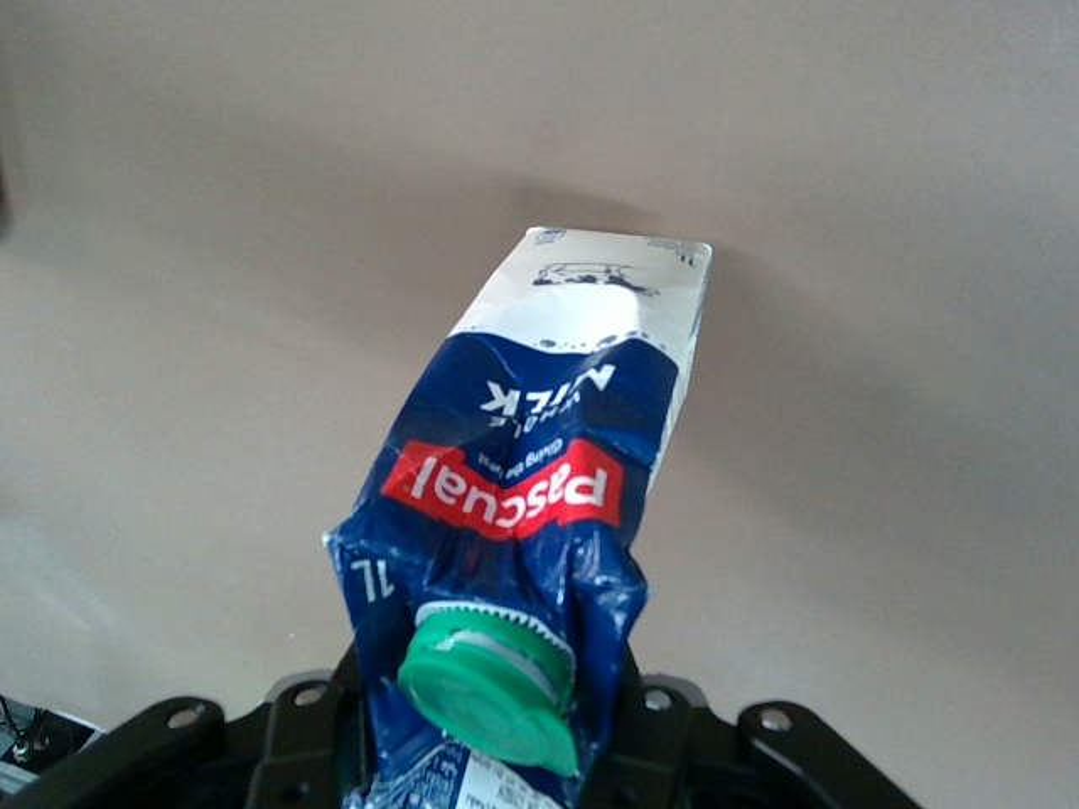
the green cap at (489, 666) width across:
3 cm
